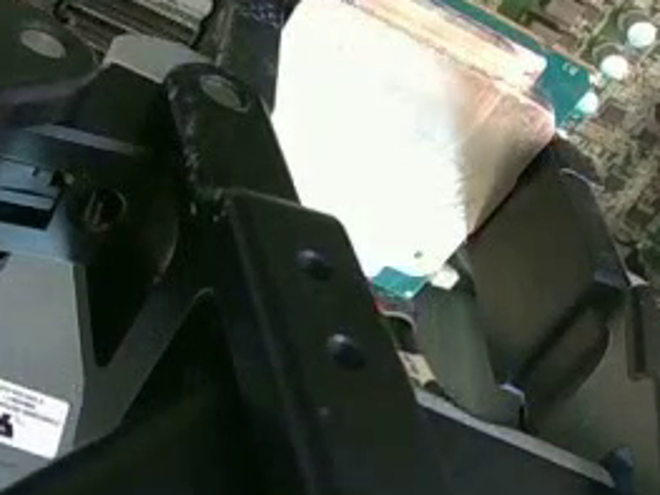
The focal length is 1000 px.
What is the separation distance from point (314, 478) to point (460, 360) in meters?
0.258

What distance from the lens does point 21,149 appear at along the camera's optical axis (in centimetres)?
9.9

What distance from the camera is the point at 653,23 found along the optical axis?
276mm

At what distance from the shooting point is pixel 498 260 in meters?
0.148

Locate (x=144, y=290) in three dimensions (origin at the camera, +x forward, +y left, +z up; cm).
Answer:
(10.5, 1.9, -0.4)

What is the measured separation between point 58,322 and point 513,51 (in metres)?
0.157

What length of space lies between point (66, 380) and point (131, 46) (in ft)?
0.459

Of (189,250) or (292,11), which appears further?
(292,11)

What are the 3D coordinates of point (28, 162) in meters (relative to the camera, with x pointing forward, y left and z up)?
(0.101, 0.031, 0.009)

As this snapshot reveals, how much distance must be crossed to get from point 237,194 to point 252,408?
2.2cm

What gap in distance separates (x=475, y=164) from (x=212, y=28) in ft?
0.142

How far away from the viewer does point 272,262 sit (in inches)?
3.28

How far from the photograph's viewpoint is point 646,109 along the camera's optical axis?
0.983 feet

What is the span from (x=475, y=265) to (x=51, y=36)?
7.5 cm

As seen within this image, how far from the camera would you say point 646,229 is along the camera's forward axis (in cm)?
33.0

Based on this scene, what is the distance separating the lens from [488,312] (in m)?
0.145

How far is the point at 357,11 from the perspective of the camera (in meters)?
0.131

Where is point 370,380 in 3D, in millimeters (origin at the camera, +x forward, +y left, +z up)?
(77, -3, -10)

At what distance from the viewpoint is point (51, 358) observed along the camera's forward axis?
9.66 inches
